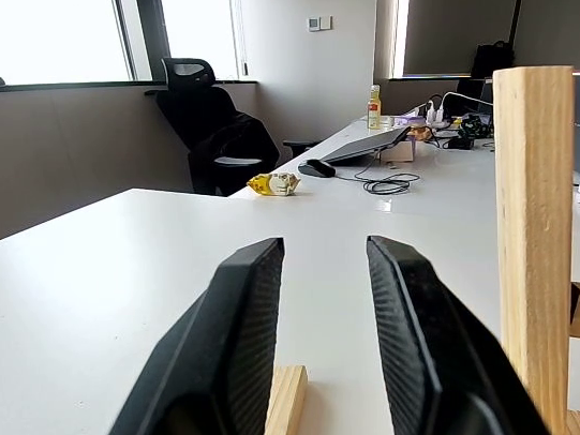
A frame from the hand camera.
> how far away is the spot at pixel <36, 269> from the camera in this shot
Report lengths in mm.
450 millimeters
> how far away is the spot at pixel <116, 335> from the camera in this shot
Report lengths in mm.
327 millimeters
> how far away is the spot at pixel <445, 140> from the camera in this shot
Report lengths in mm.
1193 millimeters
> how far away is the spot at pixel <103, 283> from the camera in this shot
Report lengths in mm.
413 millimeters
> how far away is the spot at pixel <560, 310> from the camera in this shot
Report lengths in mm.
130 millimeters
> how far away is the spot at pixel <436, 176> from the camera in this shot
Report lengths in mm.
795 millimeters
